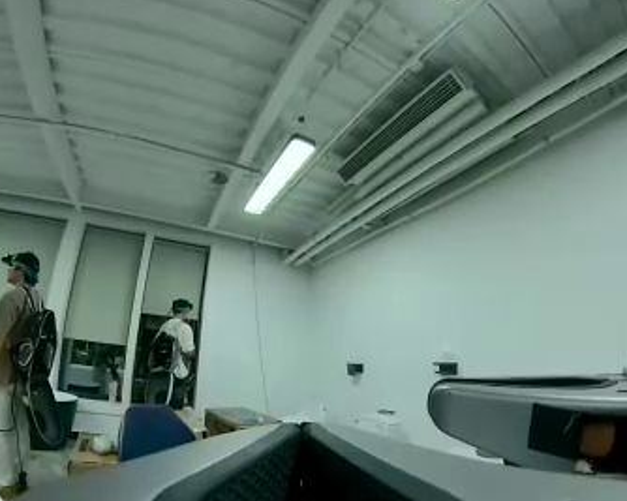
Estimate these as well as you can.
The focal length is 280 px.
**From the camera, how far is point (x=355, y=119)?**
2.14 metres

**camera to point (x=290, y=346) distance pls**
3.93 metres

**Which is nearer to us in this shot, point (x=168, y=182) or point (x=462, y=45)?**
Point (x=462, y=45)

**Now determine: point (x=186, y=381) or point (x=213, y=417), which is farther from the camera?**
Point (x=186, y=381)

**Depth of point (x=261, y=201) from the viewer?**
2.87 metres

